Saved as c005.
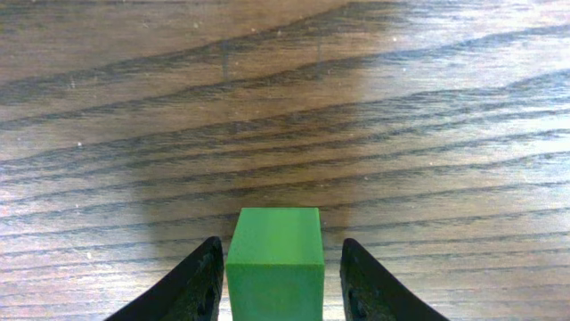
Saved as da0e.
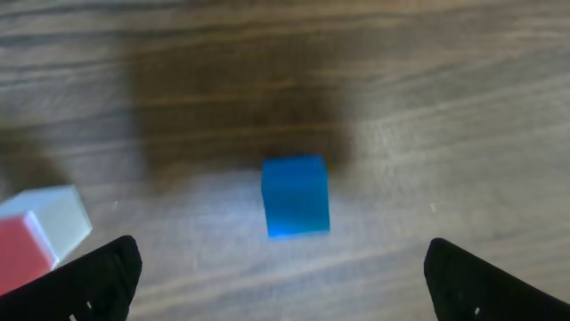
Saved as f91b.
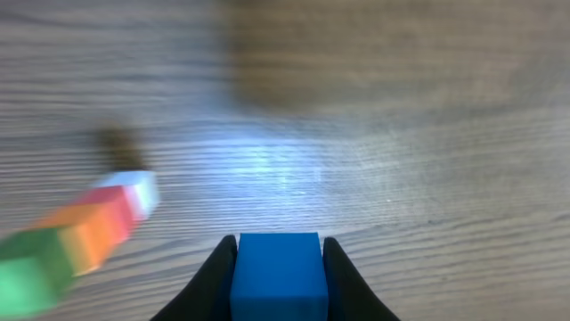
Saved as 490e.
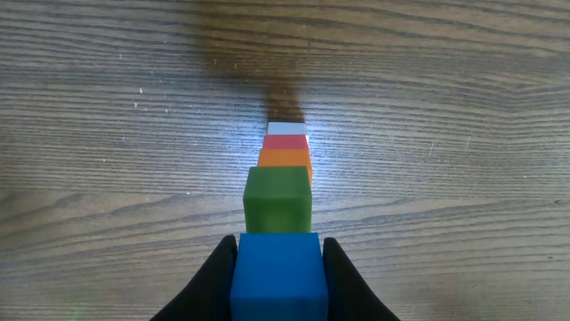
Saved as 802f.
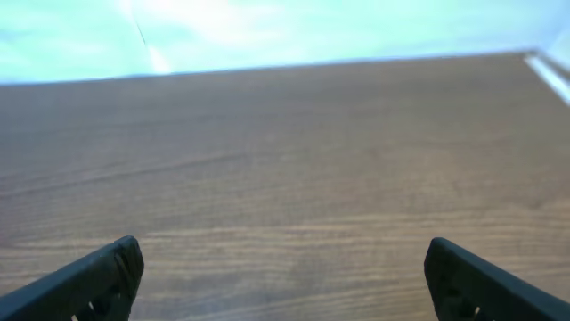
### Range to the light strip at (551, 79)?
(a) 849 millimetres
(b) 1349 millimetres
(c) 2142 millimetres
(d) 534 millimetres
(d)

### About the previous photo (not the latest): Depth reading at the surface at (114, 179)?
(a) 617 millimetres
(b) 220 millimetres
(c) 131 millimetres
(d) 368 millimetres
(b)

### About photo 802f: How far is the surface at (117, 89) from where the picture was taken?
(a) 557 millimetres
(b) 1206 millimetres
(a)

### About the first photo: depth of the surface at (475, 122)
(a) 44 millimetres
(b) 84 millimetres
(b)

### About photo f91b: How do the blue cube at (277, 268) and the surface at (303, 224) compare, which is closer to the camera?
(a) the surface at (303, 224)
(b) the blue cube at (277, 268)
(b)

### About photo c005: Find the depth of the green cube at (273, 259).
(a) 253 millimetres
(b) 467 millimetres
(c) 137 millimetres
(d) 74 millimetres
(d)

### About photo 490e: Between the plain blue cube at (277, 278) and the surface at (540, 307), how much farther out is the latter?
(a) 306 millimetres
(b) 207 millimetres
(b)

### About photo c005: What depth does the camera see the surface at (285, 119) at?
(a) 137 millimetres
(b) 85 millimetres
(b)

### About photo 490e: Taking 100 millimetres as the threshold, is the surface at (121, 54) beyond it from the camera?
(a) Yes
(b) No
(a)

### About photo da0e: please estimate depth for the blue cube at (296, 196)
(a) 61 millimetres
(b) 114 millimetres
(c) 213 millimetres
(b)

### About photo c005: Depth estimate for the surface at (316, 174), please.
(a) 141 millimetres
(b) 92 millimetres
(b)

